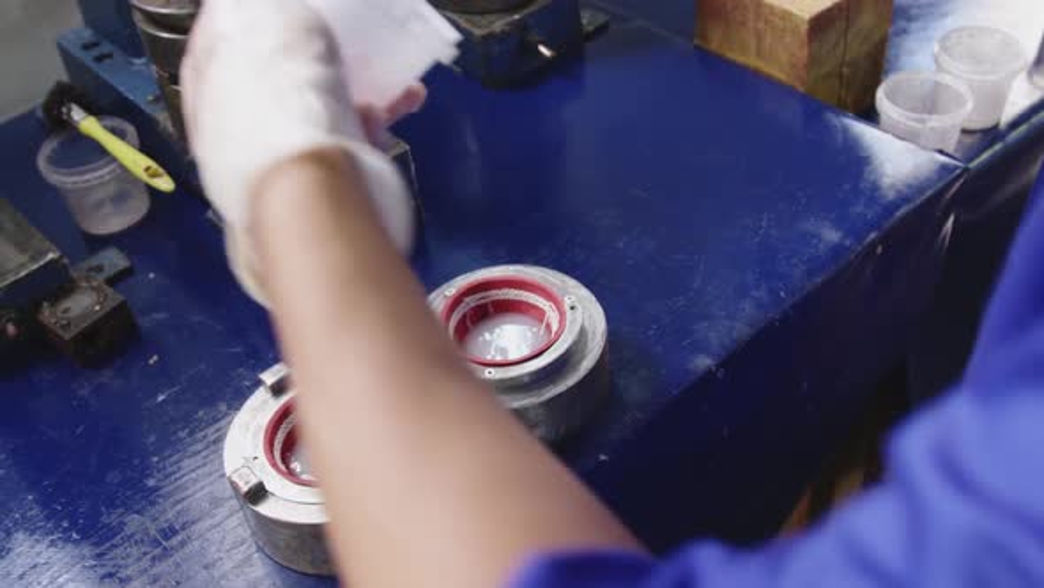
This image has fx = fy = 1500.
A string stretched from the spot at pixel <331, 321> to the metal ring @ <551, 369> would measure 27.7cm.
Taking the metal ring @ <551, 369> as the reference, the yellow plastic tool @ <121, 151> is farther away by 24.1cm.
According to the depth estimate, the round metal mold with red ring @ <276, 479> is 109.7cm from the camera.
